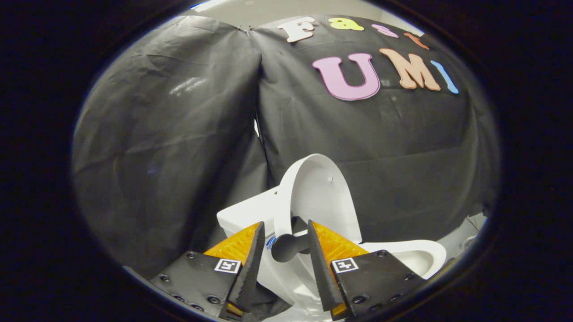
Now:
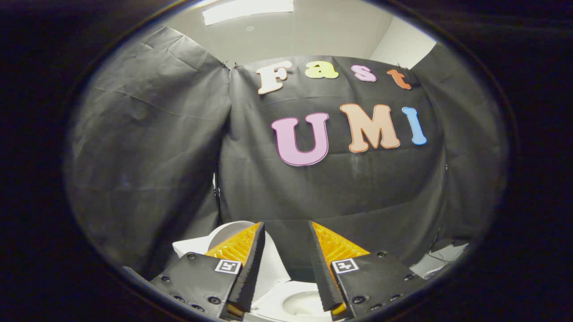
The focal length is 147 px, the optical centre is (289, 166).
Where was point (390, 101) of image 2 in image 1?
[419, 54]
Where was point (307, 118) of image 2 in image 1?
[350, 57]
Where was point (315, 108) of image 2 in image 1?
[355, 50]
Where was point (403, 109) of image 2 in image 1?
[431, 61]
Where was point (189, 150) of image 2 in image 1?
[225, 93]
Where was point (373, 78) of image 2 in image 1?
[395, 35]
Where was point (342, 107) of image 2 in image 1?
[381, 50]
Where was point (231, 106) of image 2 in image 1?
[260, 55]
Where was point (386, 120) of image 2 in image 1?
[423, 66]
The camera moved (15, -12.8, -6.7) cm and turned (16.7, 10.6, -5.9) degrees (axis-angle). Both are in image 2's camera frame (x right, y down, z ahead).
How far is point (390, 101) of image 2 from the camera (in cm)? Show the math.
In image 1: (419, 54)
Lens distortion: too large to triangulate
Depth by eye ~ 67.3 cm
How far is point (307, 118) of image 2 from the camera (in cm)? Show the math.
In image 1: (350, 57)
Lens distortion: too large to triangulate
Depth by eye ~ 73.5 cm
